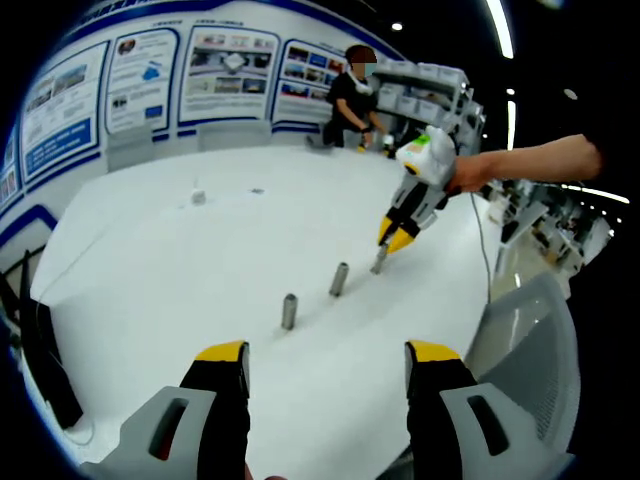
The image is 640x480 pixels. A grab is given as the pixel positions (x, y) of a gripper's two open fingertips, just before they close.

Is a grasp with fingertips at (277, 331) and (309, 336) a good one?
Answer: No

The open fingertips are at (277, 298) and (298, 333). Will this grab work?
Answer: Yes

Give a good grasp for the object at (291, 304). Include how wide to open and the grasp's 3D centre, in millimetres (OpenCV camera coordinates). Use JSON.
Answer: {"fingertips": [[274, 312], [304, 316]], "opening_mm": 36, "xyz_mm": [-39, 80, 233]}

